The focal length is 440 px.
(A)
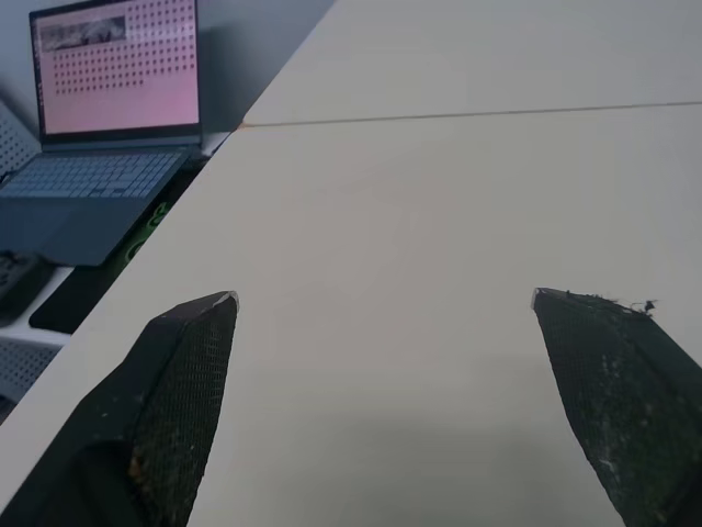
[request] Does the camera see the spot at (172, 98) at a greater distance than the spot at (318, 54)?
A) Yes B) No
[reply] A
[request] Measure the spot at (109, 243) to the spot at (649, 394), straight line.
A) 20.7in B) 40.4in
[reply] A
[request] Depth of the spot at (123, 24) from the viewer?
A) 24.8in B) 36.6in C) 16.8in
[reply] A
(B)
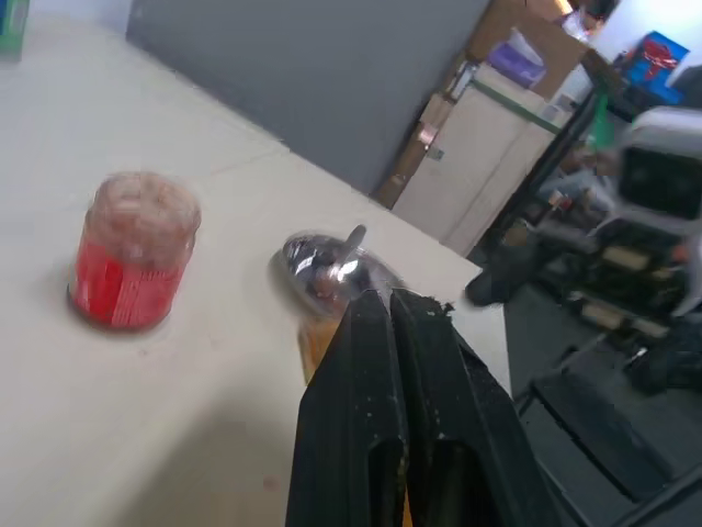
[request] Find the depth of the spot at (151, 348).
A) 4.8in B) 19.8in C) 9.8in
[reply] C
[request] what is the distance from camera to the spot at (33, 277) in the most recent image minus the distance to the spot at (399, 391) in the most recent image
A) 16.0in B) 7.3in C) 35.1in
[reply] B
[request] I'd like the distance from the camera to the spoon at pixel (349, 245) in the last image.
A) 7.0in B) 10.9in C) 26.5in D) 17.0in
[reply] D
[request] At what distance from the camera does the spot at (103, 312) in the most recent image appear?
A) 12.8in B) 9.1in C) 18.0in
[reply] B
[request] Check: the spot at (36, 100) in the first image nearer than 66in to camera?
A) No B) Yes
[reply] B
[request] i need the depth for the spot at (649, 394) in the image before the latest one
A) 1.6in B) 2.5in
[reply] B
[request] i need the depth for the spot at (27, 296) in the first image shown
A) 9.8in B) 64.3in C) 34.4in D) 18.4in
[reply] D
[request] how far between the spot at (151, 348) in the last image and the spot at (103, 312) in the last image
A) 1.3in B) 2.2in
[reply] A
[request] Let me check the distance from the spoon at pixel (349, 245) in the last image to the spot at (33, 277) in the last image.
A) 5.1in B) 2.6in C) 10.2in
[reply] C
